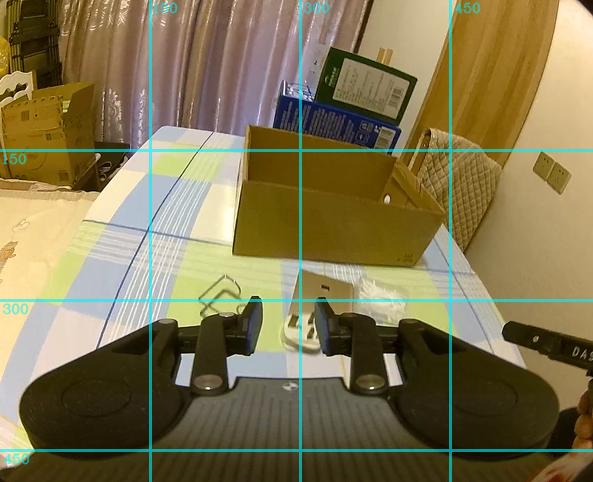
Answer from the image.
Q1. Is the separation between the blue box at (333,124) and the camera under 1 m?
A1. yes

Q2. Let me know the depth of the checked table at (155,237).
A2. 0.397 m

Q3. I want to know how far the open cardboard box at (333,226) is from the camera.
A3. 0.396 m

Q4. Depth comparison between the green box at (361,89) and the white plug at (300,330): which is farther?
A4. the green box

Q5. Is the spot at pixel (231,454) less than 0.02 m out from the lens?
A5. no

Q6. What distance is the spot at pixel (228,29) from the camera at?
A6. 1.122 m

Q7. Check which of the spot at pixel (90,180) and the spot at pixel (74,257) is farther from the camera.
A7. the spot at pixel (90,180)

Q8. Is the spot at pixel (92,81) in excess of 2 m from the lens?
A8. no

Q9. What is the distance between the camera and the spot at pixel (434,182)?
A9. 0.821 m

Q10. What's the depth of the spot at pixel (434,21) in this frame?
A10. 0.610 m

